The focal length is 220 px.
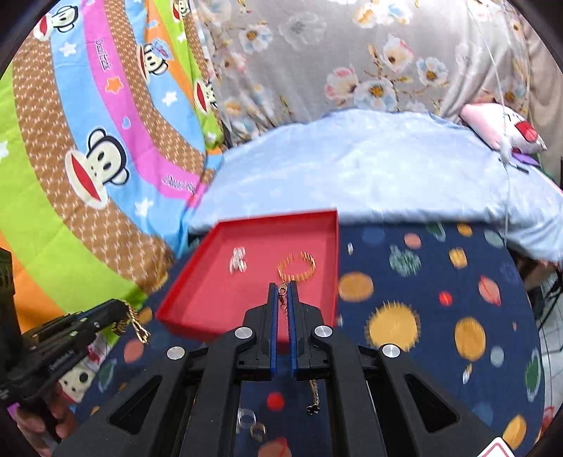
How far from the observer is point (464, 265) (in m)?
0.251

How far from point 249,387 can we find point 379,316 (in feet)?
0.583

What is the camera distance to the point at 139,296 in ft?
1.195

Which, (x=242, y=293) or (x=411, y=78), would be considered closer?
(x=242, y=293)

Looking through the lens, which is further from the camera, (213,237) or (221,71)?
(221,71)

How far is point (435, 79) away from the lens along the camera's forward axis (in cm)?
62.9

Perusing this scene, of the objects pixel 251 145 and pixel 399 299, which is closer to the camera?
pixel 399 299

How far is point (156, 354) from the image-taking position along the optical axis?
0.256m

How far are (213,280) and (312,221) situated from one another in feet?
0.681

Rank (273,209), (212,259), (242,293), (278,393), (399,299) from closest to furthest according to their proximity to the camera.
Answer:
(278,393), (399,299), (242,293), (212,259), (273,209)

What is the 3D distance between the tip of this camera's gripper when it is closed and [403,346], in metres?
0.176

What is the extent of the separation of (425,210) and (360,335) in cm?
25.5

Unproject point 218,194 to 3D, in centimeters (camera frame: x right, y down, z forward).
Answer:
(-17.6, -11.6, 56.9)

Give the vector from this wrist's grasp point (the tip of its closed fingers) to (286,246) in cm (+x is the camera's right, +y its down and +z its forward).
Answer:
(0.6, -1.8, 26.2)

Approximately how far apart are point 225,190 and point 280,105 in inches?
27.41

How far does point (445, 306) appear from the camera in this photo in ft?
0.701

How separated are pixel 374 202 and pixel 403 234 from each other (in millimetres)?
82

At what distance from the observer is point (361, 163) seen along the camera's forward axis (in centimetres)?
53.5

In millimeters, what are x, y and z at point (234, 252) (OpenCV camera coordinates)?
(-90, 29, 401)

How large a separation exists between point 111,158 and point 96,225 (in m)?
0.196

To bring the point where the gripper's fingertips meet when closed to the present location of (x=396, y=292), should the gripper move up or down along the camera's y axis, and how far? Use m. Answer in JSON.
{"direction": "down", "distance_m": 0.038}

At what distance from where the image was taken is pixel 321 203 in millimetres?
421

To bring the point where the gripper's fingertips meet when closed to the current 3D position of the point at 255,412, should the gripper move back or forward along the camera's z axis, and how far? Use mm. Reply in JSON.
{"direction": "forward", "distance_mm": 50}

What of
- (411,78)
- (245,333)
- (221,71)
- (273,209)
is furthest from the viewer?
(221,71)

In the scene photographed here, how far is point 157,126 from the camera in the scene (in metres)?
0.595

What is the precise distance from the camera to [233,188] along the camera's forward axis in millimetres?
573

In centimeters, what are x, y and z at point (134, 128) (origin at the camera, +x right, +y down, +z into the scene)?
(-45.4, -33.0, 49.2)
